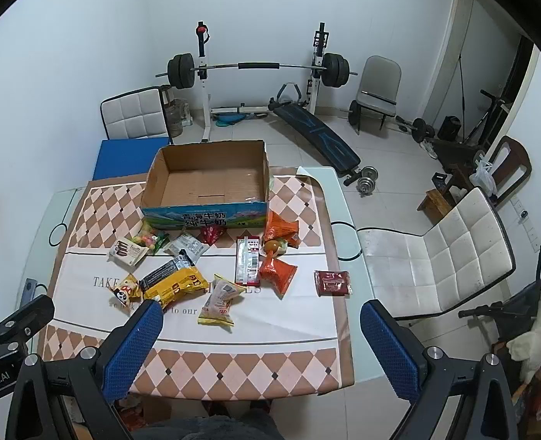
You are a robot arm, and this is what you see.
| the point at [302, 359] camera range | 18 in |
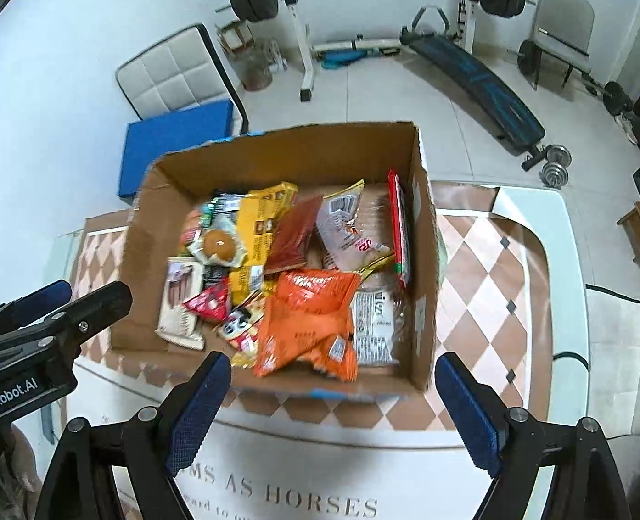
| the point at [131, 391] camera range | 14 in |
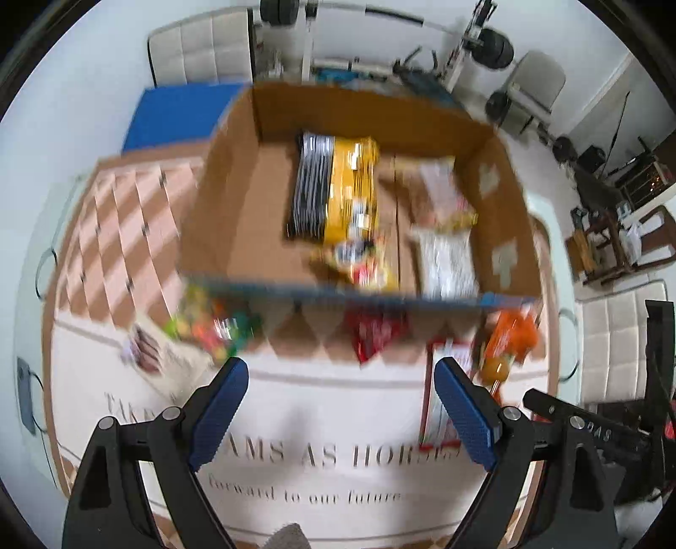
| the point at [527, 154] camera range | 56 in |
